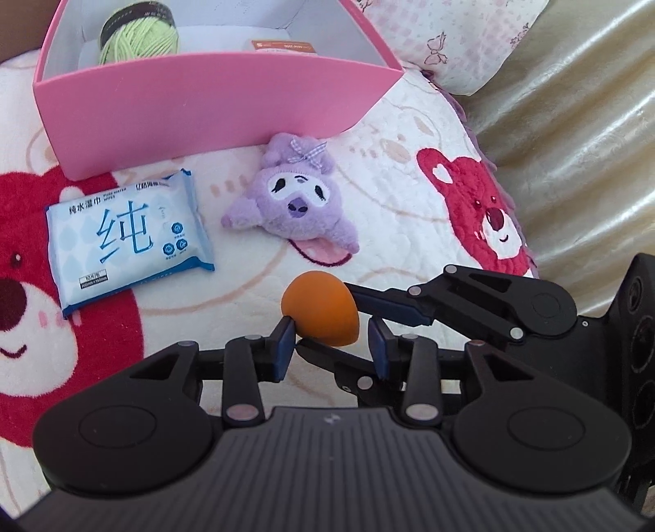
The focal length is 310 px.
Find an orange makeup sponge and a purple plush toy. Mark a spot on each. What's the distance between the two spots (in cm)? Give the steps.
Orange makeup sponge: pixel (321, 307), depth ~ 15.5 cm
Purple plush toy: pixel (292, 198), depth ~ 22.9 cm
Offset in the image plane ~ 7.3 cm
Depth offset = 22.9 - 15.5 = 7.4 cm
Straight-line distance = sqrt(offset in the image plane**2 + depth offset**2) = sqrt(7.3**2 + 7.4**2) = 10.4 cm
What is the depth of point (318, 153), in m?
0.252
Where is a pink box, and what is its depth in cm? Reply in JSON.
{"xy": [219, 95], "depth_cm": 17.9}
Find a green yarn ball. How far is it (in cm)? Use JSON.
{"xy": [144, 37], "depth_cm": 16.1}
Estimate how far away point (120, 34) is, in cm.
14.9
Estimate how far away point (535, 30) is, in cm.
48.7
